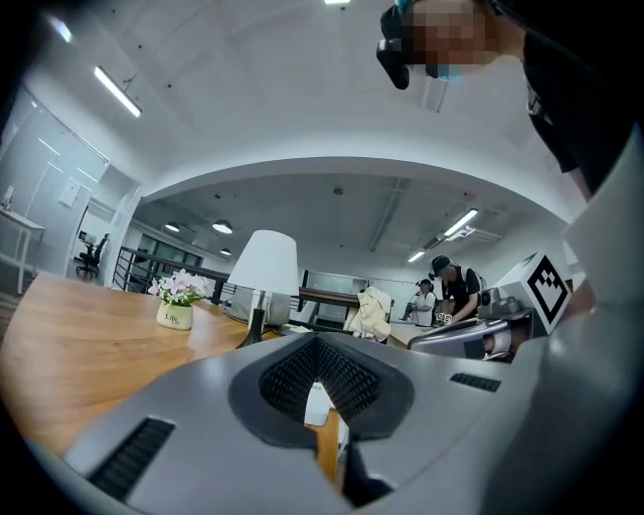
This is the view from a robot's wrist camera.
The photo places the spot at [279, 140] at a depth of 1.46m.
Straight-line distance, the spot at [448, 214] to the spot at [279, 140]: 4.04m.
The estimated depth of the spot at [223, 325] from the camera is 0.56m.
